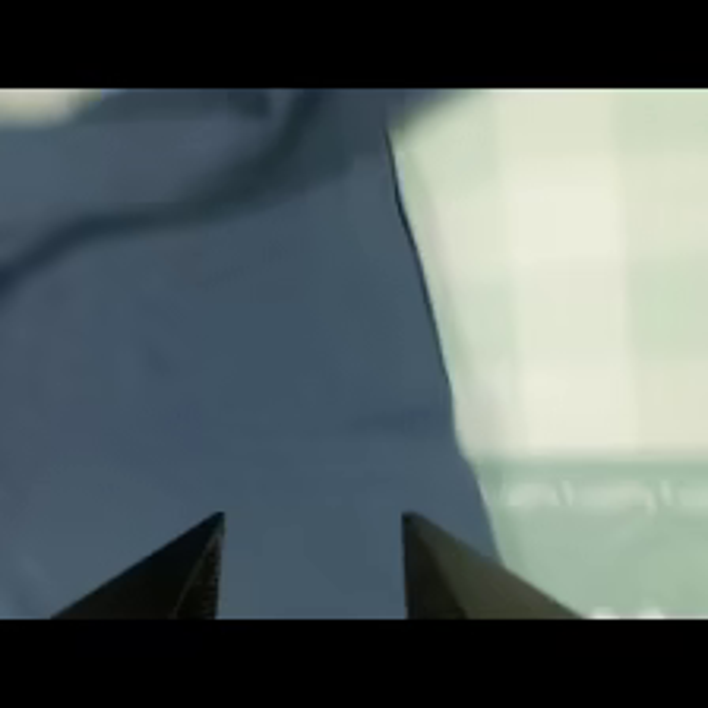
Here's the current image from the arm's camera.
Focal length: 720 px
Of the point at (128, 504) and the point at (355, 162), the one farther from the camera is the point at (128, 504).
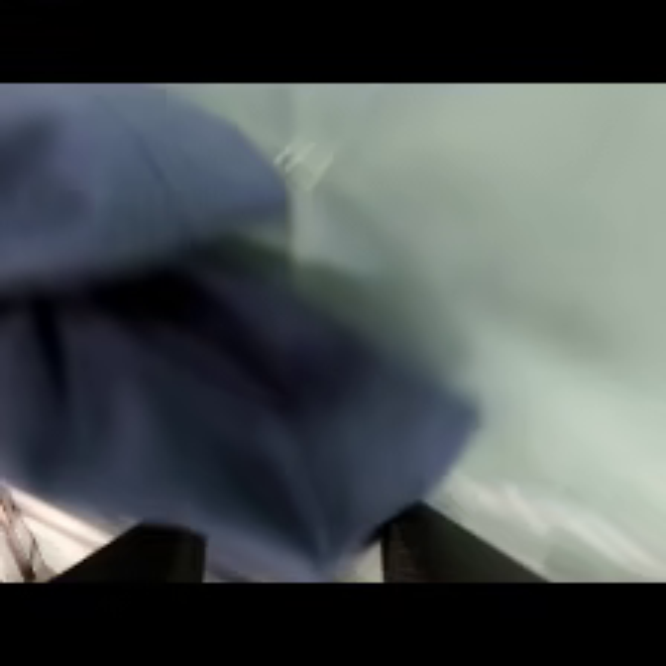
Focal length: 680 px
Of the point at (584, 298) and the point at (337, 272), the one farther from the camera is the point at (337, 272).
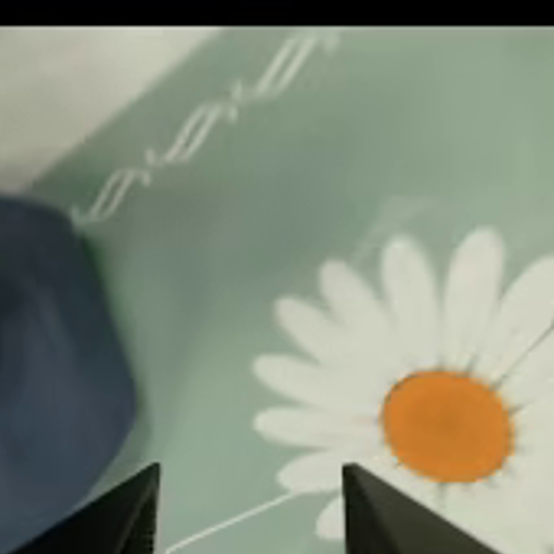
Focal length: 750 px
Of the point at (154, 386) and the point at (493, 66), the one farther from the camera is the point at (154, 386).
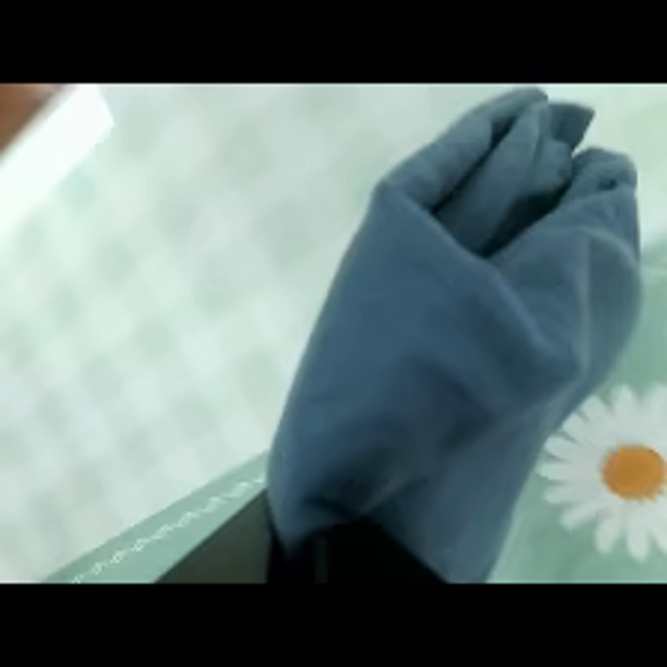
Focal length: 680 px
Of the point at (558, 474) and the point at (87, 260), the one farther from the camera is the point at (87, 260).
